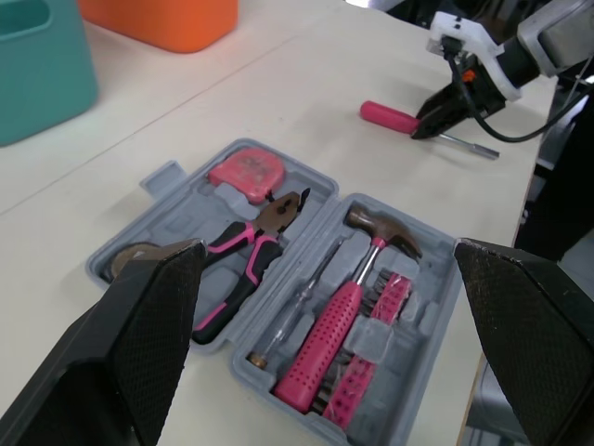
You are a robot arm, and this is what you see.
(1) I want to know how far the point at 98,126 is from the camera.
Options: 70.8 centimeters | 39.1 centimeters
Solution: 39.1 centimeters
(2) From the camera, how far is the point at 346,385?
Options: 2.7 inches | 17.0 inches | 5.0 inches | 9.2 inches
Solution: 9.2 inches
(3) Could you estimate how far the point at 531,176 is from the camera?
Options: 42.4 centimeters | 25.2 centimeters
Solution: 42.4 centimeters
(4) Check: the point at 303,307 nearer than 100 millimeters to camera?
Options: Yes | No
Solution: No
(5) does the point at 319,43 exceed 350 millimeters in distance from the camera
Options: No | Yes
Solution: Yes
